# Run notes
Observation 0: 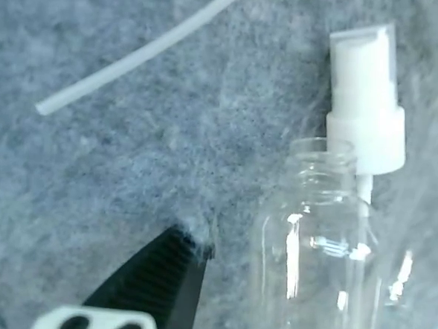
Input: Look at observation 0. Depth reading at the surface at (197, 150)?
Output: 104 millimetres, roughly.
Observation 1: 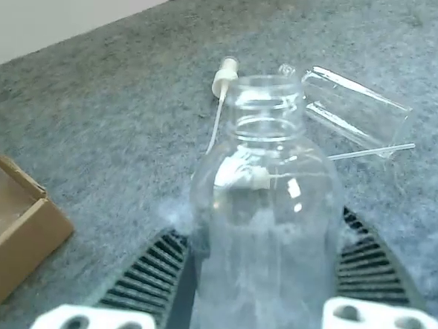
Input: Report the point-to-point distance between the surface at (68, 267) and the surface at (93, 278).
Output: They're about 21 millimetres apart.
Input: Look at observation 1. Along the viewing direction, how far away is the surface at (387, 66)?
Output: It's 308 millimetres away.
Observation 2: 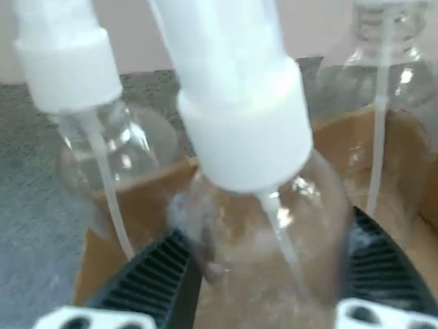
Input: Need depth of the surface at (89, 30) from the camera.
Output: Depth: 77 millimetres.
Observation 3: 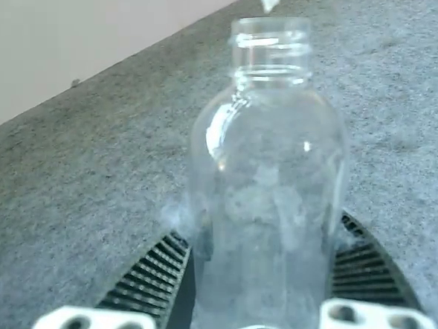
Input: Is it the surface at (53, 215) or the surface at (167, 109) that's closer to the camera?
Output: Looks like the surface at (53, 215).
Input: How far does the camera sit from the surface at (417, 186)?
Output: Maybe 247 millimetres.
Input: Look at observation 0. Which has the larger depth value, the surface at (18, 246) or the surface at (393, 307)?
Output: The surface at (393, 307) is the farther one.
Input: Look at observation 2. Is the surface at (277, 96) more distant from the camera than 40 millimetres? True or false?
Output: True.
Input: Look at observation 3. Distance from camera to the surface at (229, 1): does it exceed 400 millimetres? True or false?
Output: True.
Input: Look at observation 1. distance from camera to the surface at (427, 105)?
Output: Roughly 273 millimetres from the viewpoint.
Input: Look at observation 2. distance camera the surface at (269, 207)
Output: The surface at (269, 207) sits about 87 millimetres away.
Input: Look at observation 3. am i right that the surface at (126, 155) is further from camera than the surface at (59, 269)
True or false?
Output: True.
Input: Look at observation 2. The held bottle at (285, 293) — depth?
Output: I'd estimate 97 millimetres.
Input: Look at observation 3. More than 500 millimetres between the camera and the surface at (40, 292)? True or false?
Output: False.
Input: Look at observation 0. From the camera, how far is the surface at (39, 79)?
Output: 92 millimetres from the camera.
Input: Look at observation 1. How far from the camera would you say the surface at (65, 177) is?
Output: I'd estimate 268 millimetres.
